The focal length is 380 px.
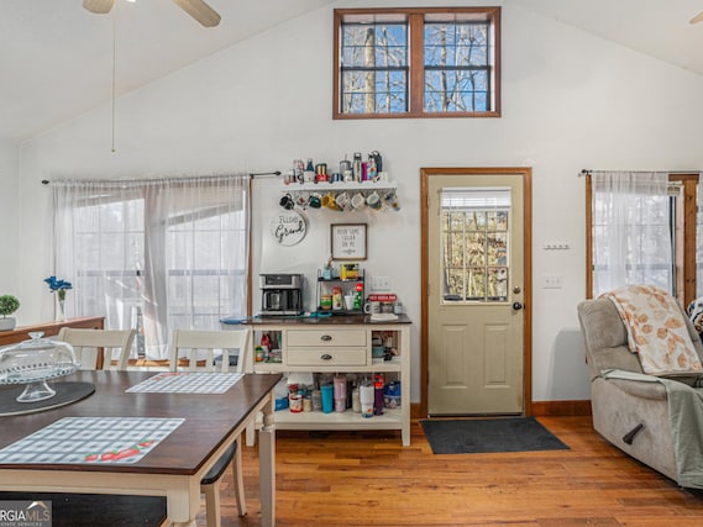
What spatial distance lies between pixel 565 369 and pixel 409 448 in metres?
1.55

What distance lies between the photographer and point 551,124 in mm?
3104

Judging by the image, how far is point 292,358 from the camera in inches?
106

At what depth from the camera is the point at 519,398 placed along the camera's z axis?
10.1 feet

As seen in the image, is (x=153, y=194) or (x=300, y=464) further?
(x=153, y=194)

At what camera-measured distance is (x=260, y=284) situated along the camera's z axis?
3189mm

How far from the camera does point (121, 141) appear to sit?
3356 mm

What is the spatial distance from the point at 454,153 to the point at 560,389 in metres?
2.19

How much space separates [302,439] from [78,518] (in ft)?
5.69

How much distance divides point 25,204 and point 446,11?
4.02 meters

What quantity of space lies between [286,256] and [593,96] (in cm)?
295

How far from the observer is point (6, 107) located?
118 inches

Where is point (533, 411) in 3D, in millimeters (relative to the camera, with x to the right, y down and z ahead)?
(1524, 1239, 3069)

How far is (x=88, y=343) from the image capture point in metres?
2.08

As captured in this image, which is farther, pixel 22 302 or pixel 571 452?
pixel 22 302

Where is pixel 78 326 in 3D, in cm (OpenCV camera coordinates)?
(-202, 47, 288)

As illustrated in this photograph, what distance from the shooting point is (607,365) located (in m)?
2.47

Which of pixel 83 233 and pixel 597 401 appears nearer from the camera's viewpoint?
pixel 597 401

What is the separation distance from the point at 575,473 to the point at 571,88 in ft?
9.64

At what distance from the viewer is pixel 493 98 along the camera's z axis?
3.18m

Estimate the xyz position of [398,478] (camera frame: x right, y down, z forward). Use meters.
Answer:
(0.28, 1.28, 2.22)
